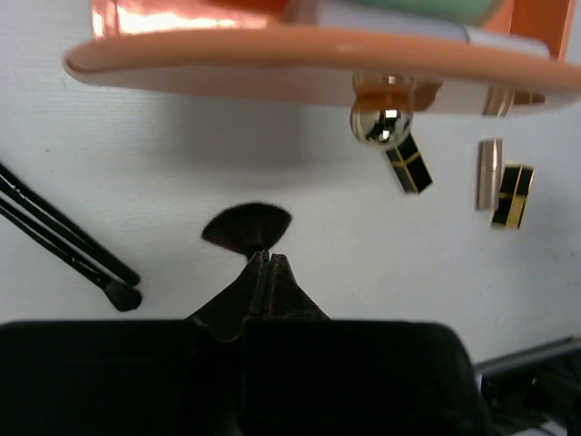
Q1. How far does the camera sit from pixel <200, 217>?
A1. 32.1 cm

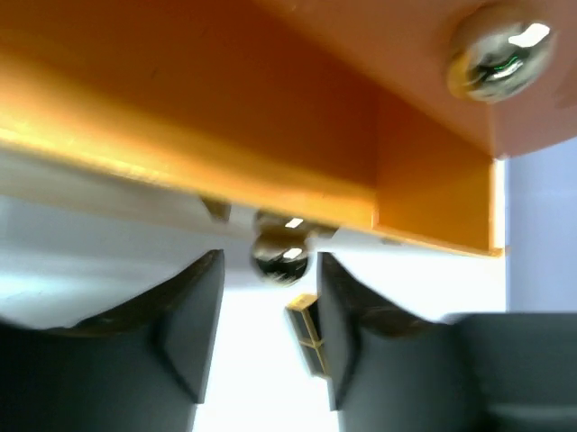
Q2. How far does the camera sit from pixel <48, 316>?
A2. 20.1 cm

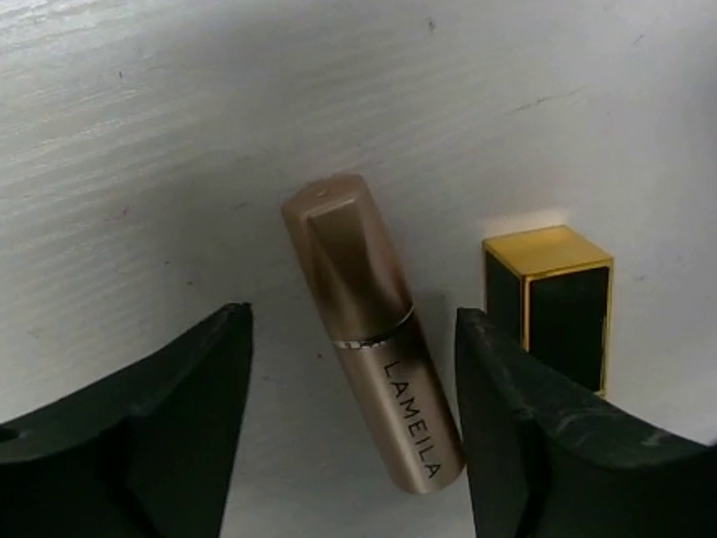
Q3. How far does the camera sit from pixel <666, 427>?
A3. 19.9 cm

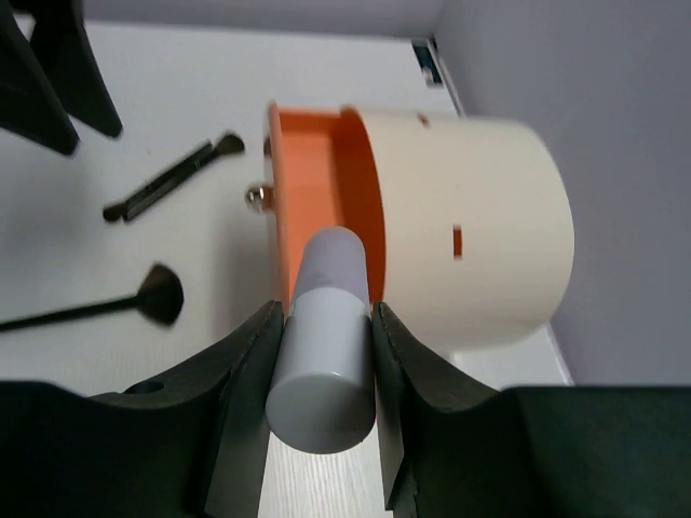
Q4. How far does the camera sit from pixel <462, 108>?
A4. 74.3 cm

